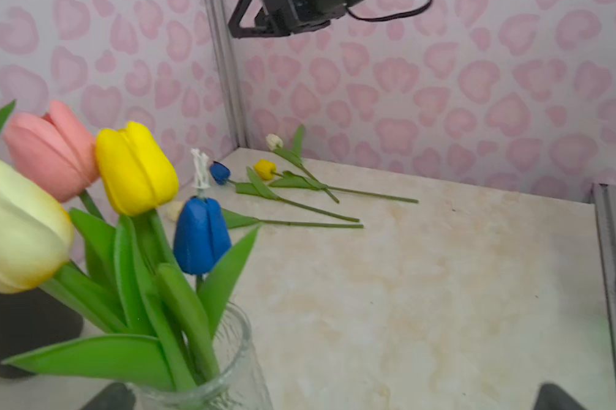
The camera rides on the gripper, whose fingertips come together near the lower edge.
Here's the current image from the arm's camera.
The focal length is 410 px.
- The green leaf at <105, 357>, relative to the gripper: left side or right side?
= left
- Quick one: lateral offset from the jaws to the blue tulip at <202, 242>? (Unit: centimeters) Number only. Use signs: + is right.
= -7
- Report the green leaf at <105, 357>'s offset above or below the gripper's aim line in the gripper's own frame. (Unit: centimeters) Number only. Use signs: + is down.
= 6
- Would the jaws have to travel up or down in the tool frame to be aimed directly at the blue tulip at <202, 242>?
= down
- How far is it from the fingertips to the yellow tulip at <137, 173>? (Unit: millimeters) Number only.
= 150
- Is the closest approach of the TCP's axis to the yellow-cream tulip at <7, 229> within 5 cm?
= no
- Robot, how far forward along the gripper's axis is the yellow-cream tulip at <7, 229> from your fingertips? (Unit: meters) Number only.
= 0.06
